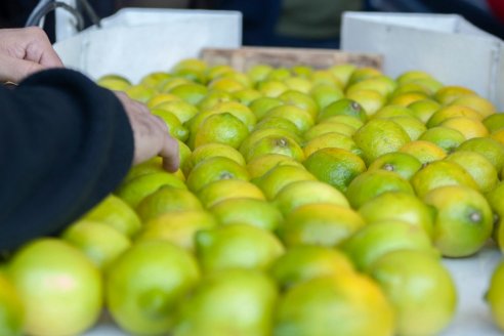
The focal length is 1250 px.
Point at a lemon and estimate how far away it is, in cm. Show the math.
Location: (386, 242)
Edge pixels: (343, 249), (429, 237)
Size in pixels = sqrt((429 - 343)**2 + (249 - 237)**2) = 87 px
Actual size ~ 7.0 cm
Distance from the camera = focal length * actual size / size in pixels = 1250 * 7.0 / 87 = 100.6 cm
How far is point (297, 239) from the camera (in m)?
1.022
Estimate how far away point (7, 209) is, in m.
0.958
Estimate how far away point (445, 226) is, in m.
1.116
